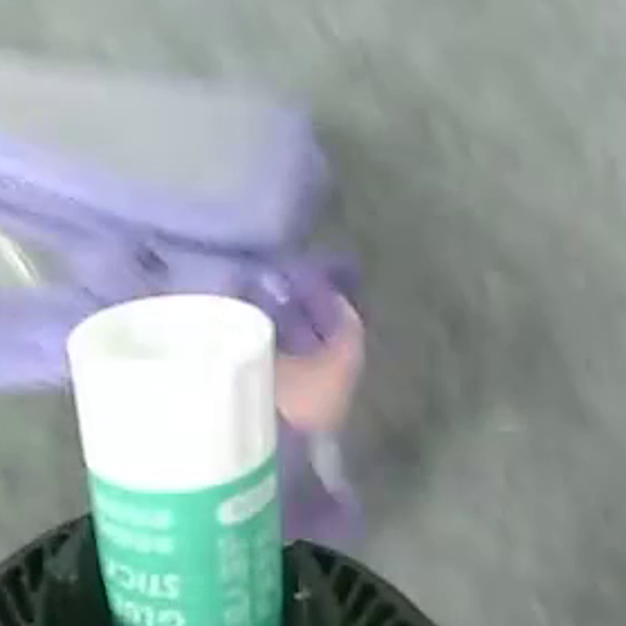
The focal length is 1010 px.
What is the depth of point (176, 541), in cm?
11.3
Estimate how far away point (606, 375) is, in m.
0.307
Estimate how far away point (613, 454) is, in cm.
29.9
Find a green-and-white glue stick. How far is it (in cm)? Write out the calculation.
Position in the image: (178, 555)
Endpoints: (114, 619), (282, 611)
Span in pixels = √((282 − 114)² + (619 − 611)²) = 168 px
Actual span ≈ 2.0 cm
Distance from the camera = focal length × actual span ÷ span in pixels = 1010 × 2.0 ÷ 168 = 12.0 cm
